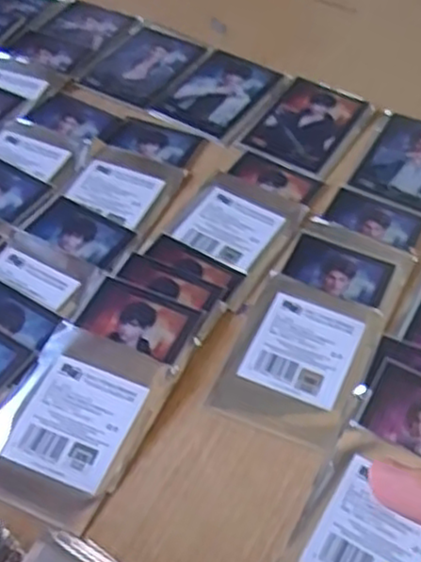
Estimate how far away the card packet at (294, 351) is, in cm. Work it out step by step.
Edges: (329, 294), (267, 428)
True size ~ 9.0 cm
Size in the image = sqrt((329 - 267)**2 + (428 - 294)**2) = 148 px
Focal length ~ 700 px
Depth = focal length * true size / size in the image = 700 * 9.0 / 148 = 42.6 cm
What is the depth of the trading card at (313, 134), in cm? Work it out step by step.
Edges: (239, 141), (370, 106)
True size ~ 10.9 cm
Size in the image = sqrt((370 - 239)**2 + (141 - 106)**2) = 136 px
Depth = focal length * true size / size in the image = 700 * 10.9 / 136 = 56.1 cm
